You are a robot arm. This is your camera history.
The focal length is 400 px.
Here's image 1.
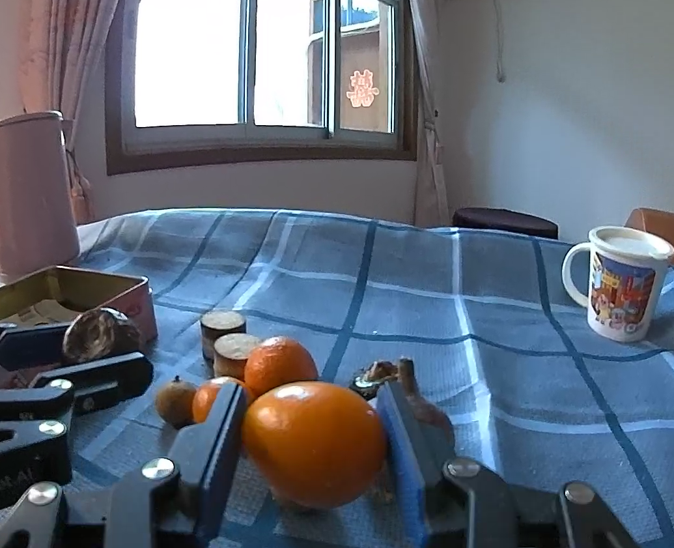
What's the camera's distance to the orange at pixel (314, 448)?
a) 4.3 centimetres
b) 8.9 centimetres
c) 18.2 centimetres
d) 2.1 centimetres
b
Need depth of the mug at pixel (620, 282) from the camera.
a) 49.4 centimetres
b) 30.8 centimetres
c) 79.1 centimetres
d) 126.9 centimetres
b
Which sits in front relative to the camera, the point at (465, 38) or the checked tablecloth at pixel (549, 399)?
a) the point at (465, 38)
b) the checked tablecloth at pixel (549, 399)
b
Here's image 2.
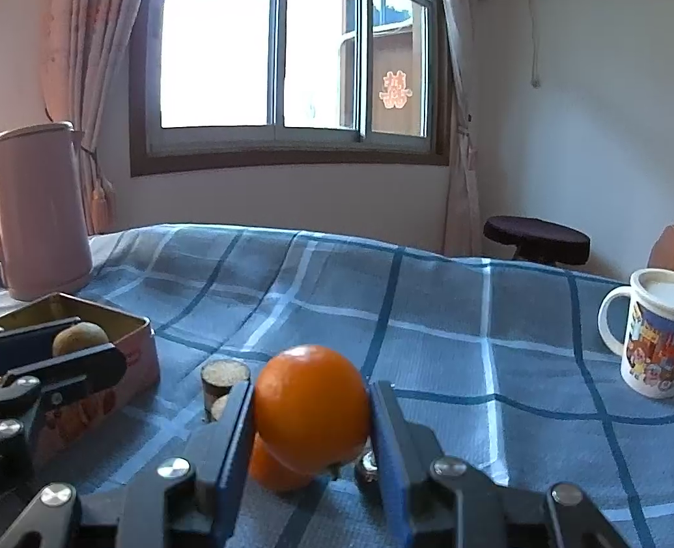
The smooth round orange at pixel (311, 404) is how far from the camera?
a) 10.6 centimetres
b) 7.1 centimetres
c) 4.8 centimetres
a
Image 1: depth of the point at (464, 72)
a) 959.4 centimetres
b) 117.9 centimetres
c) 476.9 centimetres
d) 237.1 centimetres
d
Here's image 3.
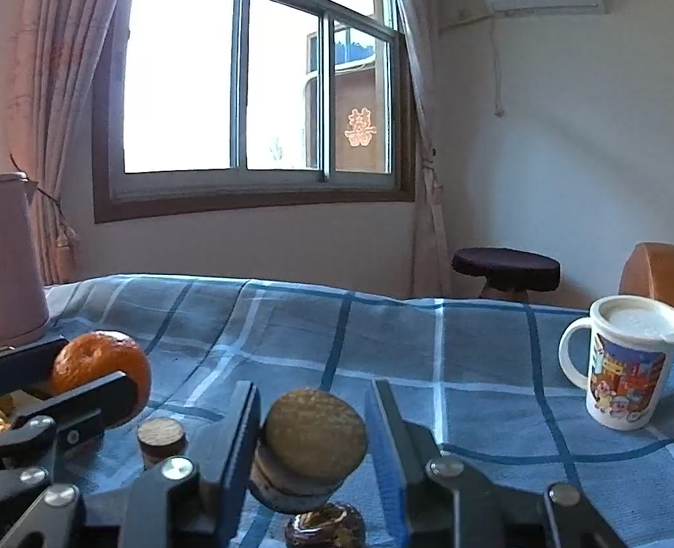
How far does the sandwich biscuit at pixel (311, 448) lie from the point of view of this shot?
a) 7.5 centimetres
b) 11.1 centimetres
b
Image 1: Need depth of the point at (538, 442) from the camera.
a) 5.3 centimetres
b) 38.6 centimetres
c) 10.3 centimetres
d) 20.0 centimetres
d
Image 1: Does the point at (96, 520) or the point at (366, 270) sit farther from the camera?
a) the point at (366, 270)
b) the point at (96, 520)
a
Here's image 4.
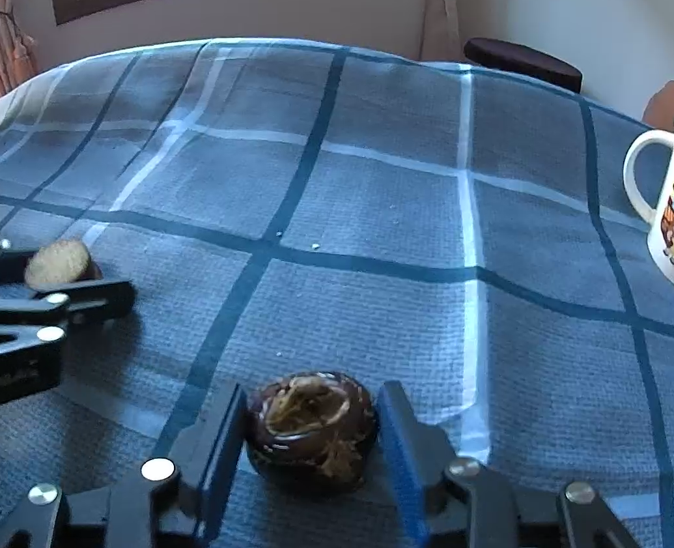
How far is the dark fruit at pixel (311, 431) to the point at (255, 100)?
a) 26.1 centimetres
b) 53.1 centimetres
a
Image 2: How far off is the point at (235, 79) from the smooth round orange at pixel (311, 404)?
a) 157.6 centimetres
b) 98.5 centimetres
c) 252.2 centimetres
a
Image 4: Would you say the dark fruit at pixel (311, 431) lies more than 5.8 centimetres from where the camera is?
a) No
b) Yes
b
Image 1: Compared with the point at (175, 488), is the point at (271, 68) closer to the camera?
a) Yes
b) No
b
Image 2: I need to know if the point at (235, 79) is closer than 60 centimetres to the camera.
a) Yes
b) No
b
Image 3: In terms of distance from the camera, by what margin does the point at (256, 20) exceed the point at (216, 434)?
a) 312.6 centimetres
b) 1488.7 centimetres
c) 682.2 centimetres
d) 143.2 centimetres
d
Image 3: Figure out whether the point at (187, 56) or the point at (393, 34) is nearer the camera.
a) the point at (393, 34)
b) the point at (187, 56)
b
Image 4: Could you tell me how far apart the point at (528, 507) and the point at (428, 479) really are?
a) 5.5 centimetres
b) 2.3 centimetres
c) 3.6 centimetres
b
